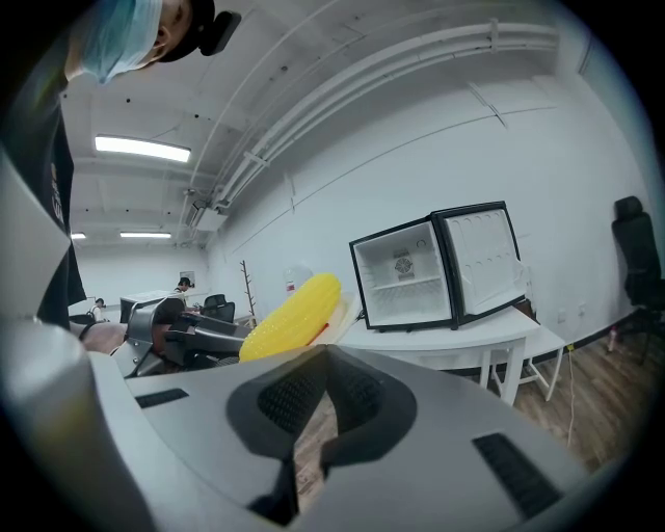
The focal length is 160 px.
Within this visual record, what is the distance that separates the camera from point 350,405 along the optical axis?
0.077 metres

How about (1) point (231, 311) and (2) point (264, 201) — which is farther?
(2) point (264, 201)

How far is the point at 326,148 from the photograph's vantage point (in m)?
1.622

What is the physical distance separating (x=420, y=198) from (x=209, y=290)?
539.8 cm

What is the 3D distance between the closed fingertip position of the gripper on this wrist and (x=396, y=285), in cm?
68.2

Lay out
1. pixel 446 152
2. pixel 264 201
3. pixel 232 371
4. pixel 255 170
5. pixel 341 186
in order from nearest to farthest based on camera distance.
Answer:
pixel 232 371 → pixel 446 152 → pixel 341 186 → pixel 255 170 → pixel 264 201

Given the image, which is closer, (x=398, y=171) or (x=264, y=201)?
(x=398, y=171)

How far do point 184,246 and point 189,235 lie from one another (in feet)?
1.698

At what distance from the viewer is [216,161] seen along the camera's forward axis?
1743 millimetres

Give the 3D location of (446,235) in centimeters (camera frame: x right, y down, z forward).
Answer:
(43.9, -12.1, 51.1)

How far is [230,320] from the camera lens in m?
1.766

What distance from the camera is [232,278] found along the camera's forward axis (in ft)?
10.172

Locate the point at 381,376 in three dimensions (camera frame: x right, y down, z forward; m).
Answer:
(0.025, 0.052, 0.064)

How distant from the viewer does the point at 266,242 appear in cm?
231.4

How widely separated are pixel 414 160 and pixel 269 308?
2.598m

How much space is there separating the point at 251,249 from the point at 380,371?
2884mm

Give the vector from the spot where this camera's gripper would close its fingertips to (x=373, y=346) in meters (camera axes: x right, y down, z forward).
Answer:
(0.191, 0.286, 0.510)

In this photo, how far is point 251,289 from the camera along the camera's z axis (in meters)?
2.608

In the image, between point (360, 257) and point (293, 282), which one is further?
point (293, 282)

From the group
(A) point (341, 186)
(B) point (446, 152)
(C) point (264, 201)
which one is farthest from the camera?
(C) point (264, 201)

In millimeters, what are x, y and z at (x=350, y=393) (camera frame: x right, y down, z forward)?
(12, 75, 78)

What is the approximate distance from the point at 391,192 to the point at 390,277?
85.5 centimetres

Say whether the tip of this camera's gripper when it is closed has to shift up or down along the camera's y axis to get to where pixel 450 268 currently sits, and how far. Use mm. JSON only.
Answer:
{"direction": "up", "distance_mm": 48}

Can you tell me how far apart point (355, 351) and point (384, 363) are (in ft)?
0.075

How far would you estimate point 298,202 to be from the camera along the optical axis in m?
1.895

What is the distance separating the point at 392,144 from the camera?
1218 millimetres

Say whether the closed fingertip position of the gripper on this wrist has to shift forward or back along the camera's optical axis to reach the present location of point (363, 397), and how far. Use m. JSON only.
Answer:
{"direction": "back", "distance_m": 0.037}
